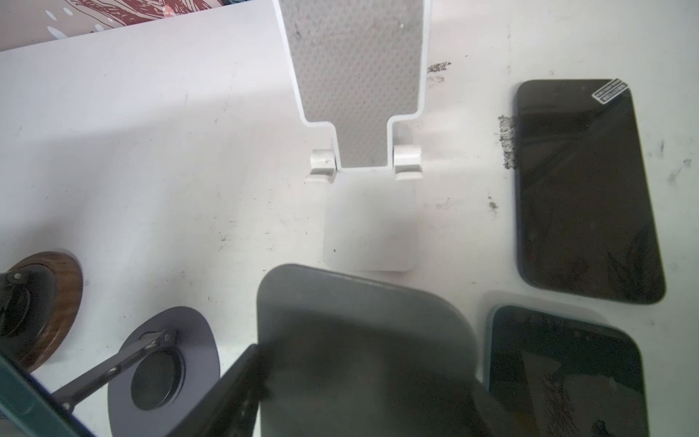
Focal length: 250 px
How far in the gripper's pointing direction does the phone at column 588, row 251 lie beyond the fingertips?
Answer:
0.06 m
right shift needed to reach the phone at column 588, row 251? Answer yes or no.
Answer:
yes
